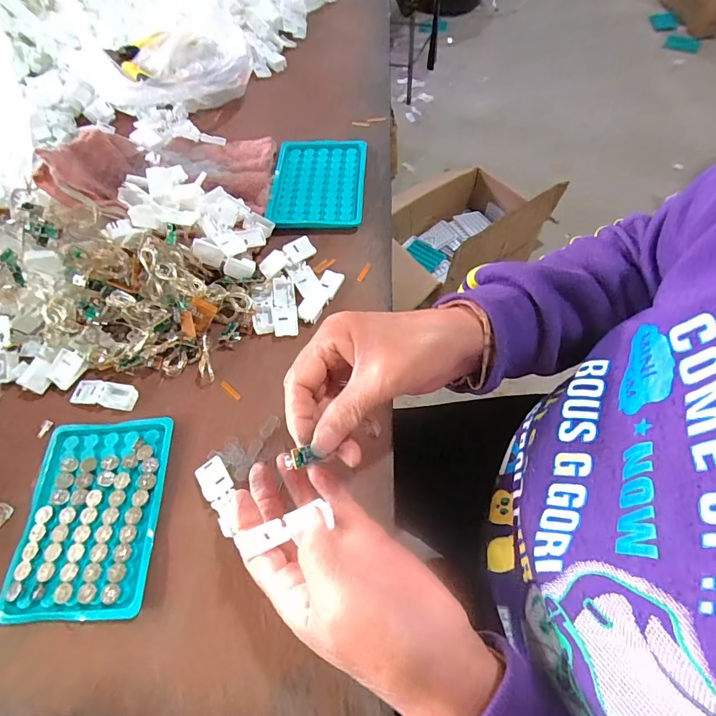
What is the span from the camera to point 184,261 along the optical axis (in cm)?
36.6

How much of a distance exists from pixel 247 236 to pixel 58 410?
0.703 ft

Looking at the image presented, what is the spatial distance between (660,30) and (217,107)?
2.441m

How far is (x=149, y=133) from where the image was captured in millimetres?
486

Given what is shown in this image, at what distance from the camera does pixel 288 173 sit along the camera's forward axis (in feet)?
1.492

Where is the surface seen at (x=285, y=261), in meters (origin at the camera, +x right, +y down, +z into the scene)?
(-0.066, -0.088, 0.386)

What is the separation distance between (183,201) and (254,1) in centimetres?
43.0

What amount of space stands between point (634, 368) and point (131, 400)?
1.147ft

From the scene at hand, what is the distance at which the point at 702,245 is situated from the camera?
211 mm

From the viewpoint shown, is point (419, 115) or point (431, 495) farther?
point (419, 115)

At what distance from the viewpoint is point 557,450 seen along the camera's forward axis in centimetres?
24.6

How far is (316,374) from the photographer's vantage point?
0.239m

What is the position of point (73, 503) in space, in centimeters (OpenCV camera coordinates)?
(-20.1, 10.3, 29.8)

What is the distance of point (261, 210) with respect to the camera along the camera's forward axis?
16.46 inches

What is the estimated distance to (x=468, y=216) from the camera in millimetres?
1313

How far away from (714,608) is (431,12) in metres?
2.144

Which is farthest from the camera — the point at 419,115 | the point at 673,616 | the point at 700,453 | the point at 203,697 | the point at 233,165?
the point at 419,115

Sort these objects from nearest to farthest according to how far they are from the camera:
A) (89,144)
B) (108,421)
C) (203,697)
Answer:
(203,697) < (108,421) < (89,144)

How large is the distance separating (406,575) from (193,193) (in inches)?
13.94

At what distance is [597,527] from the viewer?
20.5 cm

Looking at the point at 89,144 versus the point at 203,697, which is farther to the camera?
the point at 89,144

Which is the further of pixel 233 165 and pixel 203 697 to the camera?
pixel 233 165

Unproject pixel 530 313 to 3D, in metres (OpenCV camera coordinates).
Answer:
(0.112, -0.029, 0.275)
